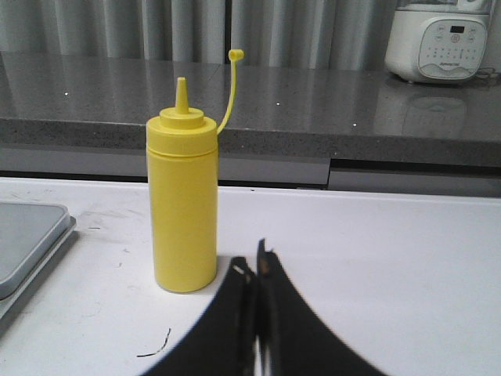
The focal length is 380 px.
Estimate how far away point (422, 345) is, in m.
0.33
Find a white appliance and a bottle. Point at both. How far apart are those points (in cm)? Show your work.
White appliance: at (437, 40), depth ≈ 84.7 cm
Bottle: at (184, 207), depth ≈ 33.7 cm
Offset in the image plane ≈ 57.2 cm
Depth offset = 84.7 - 33.7 = 51.0 cm
Distance = √(offset in the image plane² + depth offset²) = √(57.2² + 51.0²) = 76.6 cm
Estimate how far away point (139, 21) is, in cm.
112.0
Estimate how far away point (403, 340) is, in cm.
33.8
